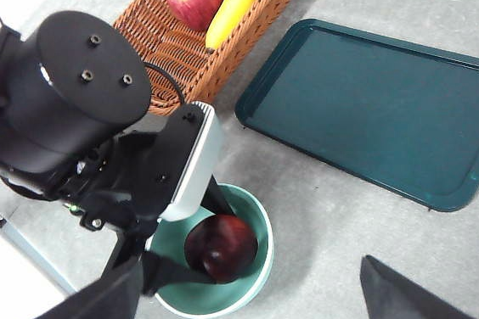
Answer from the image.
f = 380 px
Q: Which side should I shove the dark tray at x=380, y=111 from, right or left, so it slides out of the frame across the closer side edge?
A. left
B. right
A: A
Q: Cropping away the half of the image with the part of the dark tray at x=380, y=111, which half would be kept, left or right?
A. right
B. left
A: B
